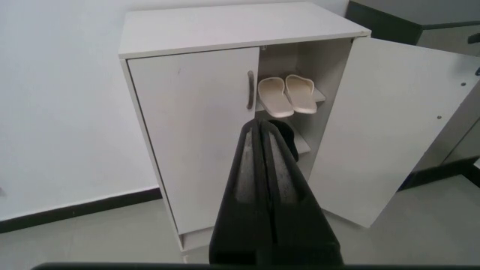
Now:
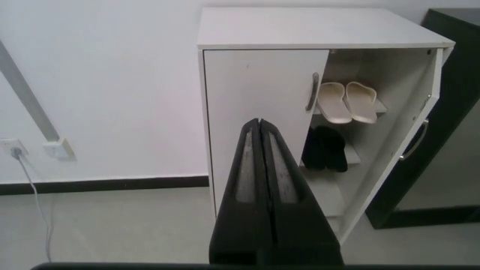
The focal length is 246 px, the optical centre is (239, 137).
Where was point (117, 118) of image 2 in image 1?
[49, 140]
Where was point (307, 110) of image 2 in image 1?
[249, 109]
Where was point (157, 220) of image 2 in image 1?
[115, 242]
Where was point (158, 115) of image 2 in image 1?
[98, 132]
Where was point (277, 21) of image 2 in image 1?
[206, 21]
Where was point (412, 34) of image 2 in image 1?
[334, 25]
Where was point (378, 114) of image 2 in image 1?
[318, 103]
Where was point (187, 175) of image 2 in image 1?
[142, 189]
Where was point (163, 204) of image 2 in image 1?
[119, 224]
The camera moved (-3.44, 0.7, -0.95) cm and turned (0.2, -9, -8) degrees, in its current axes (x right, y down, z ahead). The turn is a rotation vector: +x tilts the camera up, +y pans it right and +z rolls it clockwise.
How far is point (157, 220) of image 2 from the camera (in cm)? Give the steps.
In image 1: (115, 242)
Lens distortion: small
With the camera's turn undone = (115, 242) rotated by (-0.2, 9, 8) degrees = (148, 221)
Disparity in x = 148 − 157 = -9 px, too small to triangulate
Estimated depth ≈ 91.5 cm
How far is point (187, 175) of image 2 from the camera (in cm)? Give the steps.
In image 1: (142, 189)
Lens distortion: small
With the camera's turn undone = (142, 189) rotated by (-0.2, 9, 8) degrees = (178, 177)
Disparity in x = 178 − 187 = -9 px, too small to triangulate
Estimated depth ≈ 98.3 cm
